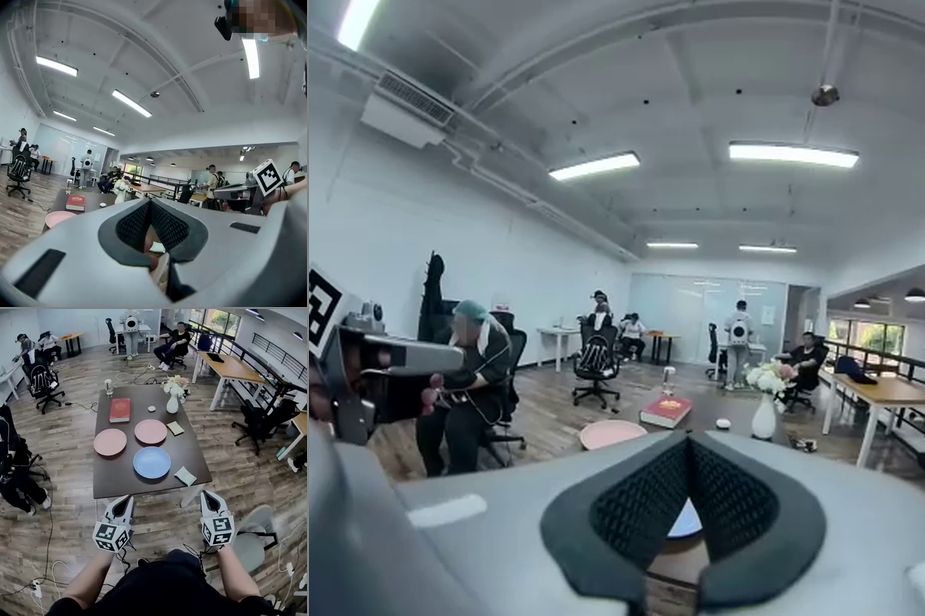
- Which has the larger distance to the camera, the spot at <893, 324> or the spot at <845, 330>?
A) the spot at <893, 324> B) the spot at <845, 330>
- B
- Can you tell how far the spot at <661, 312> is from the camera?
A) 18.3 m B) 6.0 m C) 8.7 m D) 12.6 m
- B
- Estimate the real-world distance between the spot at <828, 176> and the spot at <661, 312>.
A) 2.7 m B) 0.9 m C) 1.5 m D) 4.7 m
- D
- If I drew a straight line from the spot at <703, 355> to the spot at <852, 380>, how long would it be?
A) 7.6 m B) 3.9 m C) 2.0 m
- B
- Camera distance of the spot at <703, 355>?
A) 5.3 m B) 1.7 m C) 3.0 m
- A
